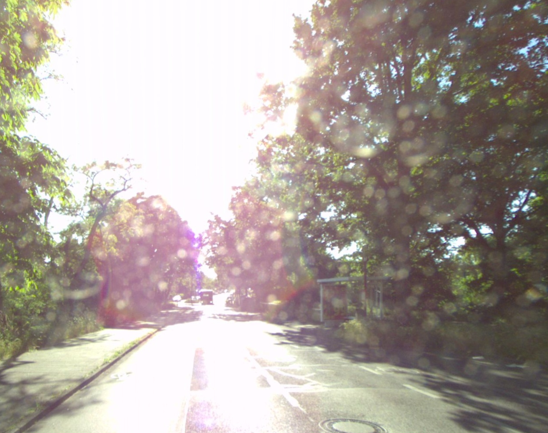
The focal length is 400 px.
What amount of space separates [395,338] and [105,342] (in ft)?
32.5

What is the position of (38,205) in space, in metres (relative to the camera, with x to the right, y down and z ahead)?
(-6.29, -0.36, 10.03)

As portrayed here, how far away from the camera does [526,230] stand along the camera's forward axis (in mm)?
23654

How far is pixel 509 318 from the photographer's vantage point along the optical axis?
778 inches

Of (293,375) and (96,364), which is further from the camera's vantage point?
(96,364)

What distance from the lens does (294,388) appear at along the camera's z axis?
708 centimetres

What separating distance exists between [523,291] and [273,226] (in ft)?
44.2

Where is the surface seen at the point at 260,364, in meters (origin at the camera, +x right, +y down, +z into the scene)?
(-0.36, 3.62, 9.53)

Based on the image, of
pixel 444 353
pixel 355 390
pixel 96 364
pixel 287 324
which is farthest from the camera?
pixel 287 324

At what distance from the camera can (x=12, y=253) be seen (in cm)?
1013

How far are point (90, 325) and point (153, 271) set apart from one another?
77.3 ft

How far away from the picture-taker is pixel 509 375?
347 inches

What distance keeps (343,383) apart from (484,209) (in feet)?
54.1

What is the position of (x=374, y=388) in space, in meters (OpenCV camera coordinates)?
(1.79, 3.12, 7.29)

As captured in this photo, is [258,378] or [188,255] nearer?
[258,378]

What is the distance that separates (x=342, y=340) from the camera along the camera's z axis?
46.0 feet

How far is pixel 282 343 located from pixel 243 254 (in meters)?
32.4

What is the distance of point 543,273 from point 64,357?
22469 mm

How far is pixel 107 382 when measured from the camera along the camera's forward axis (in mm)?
7431

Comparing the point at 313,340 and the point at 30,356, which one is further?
the point at 313,340

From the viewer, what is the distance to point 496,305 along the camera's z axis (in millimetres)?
22459

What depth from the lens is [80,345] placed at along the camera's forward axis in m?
12.3

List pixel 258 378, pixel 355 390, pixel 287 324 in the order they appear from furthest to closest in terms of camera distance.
1. pixel 287 324
2. pixel 258 378
3. pixel 355 390
